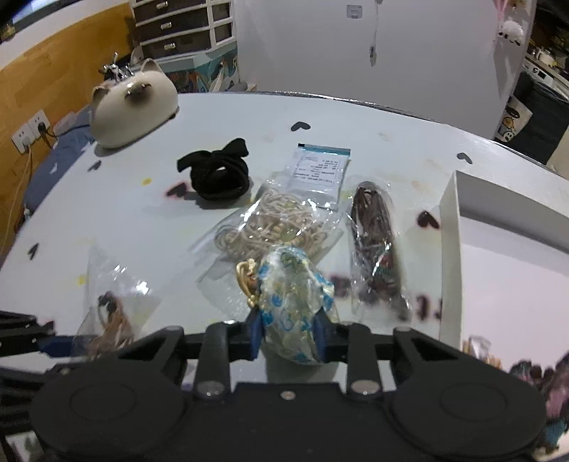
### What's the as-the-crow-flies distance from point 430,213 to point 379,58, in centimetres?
about 85.3 centimetres

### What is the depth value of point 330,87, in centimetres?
about 92.9 centimetres

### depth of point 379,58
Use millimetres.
about 761 millimetres

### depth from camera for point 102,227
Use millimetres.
about 271 millimetres

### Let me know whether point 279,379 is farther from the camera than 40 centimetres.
nope

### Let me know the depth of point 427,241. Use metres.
about 0.243 metres

